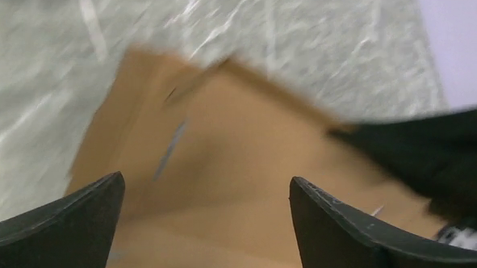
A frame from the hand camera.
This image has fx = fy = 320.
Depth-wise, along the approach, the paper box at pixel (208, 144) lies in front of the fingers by 6.6 centimetres.
